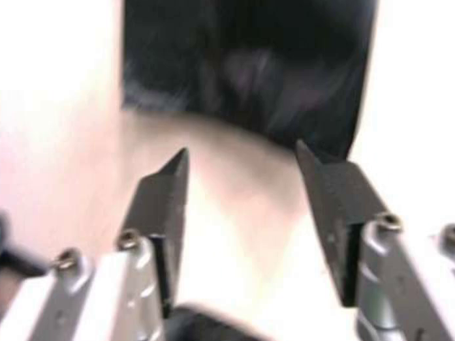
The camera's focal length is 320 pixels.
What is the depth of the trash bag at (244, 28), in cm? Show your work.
Physical size ≈ 30.1 cm
Endpoints: (125, 28), (372, 30)
Size in pixels = √((372 - 125)² + (30 - 28)²) = 247 px
Depth = focal length × physical size / size in pixels = 320 × 30.1 / 247 = 39.0 cm
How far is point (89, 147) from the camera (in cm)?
56.8
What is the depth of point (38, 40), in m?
0.55
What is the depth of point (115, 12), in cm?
49.1
